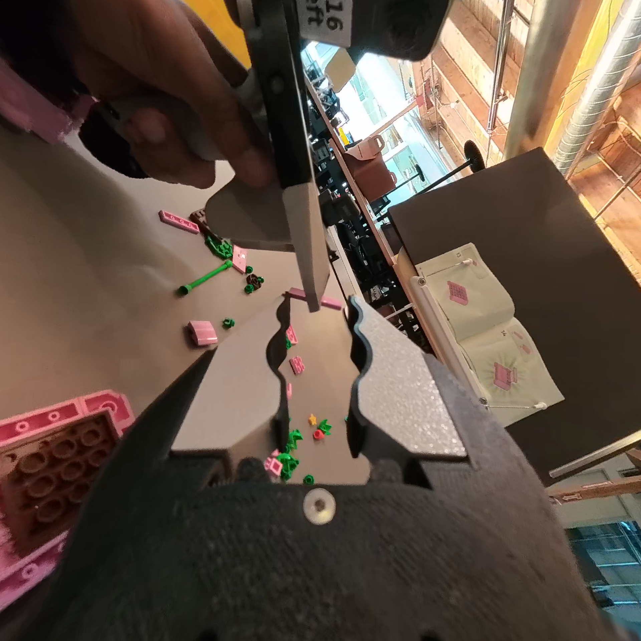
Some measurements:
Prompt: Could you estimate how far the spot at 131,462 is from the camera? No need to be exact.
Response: The depth is 0.06 metres.

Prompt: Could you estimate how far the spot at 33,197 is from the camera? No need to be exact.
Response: The depth is 0.13 metres.

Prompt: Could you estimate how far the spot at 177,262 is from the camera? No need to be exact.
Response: The depth is 0.19 metres.

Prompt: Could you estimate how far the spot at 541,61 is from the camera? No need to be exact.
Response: The depth is 2.56 metres.

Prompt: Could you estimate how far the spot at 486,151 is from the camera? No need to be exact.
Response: The depth is 4.59 metres.

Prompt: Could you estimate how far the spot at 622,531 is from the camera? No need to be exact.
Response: The depth is 4.42 metres.

